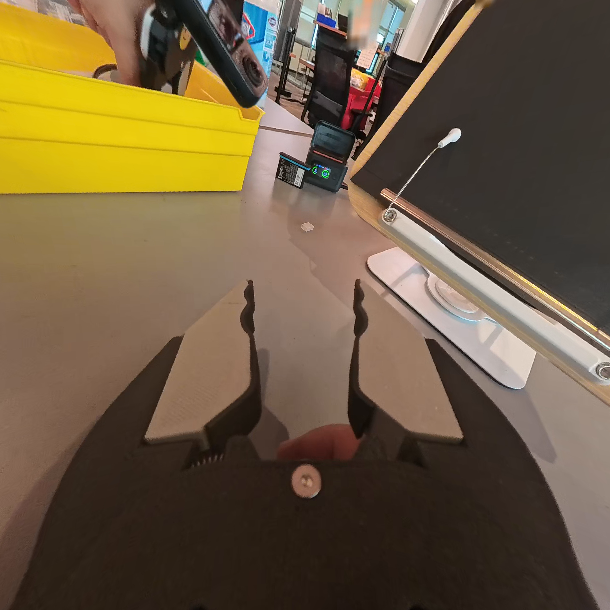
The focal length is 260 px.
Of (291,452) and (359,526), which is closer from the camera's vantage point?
(359,526)

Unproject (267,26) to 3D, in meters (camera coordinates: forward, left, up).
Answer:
(0.617, 0.089, 0.672)

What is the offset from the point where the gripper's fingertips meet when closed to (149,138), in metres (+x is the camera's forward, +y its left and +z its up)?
(0.108, 0.158, 0.156)

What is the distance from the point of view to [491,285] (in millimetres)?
202

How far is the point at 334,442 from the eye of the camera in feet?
0.555

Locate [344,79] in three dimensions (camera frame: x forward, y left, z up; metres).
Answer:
(1.989, -0.310, 1.755)

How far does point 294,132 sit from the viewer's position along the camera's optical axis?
677 mm

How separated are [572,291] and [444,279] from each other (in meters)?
0.086

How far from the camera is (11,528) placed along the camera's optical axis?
0.109 m

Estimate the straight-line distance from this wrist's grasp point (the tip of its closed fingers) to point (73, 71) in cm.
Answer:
42.0

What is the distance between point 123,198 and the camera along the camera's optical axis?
0.919 ft

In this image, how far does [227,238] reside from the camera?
0.951 feet

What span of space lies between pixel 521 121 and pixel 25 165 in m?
0.423

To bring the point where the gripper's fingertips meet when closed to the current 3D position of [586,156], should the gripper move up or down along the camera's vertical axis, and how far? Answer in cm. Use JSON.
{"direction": "up", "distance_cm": 9.9}

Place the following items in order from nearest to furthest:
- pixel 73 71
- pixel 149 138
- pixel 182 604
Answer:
pixel 182 604 → pixel 149 138 → pixel 73 71

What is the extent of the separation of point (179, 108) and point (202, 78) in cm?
17.8

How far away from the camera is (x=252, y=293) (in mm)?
123

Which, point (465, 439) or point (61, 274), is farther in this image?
point (61, 274)

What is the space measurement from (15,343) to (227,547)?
0.200 m

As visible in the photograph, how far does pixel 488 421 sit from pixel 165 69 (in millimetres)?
364

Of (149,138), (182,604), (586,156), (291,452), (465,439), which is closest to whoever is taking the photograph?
(182,604)

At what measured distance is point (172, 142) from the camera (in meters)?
0.275

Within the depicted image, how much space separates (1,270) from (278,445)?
232 millimetres

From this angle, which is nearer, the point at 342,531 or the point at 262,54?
the point at 342,531

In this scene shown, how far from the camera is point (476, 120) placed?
0.224 meters

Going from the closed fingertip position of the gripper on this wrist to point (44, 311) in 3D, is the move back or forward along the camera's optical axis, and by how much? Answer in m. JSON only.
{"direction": "forward", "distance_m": 0.020}

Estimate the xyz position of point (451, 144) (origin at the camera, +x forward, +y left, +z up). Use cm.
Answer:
(23.1, -13.2, 14.5)
